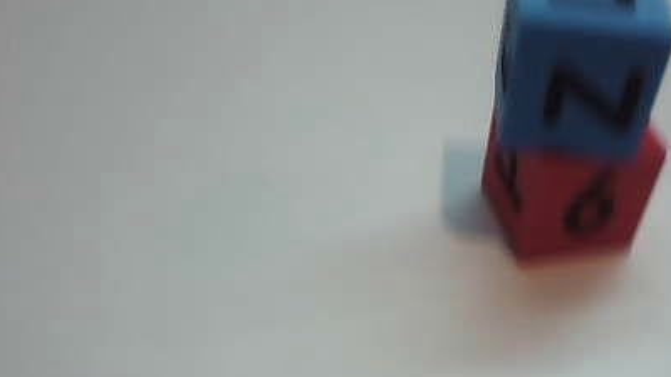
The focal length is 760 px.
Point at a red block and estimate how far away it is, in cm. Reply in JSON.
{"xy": [559, 201], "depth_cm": 28.8}
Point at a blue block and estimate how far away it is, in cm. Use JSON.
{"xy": [587, 34], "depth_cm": 24.2}
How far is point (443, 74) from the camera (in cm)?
39.9
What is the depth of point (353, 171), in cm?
33.8
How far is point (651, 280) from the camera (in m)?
0.310
